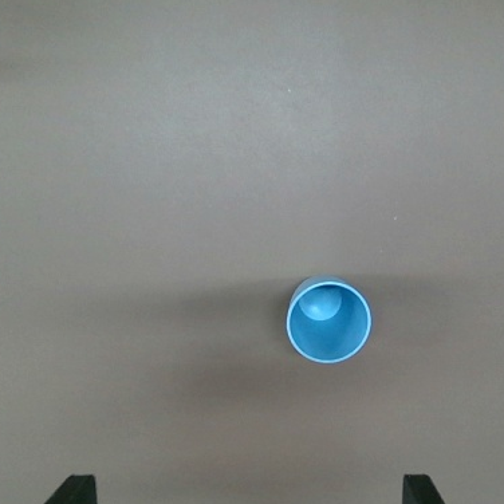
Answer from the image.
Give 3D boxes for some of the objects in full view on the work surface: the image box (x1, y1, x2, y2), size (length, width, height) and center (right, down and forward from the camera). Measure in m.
1. blue plastic cup: [287, 276, 371, 363]; [0.079, 0.078, 0.052]; [0.079, 0.070, 0.540] m

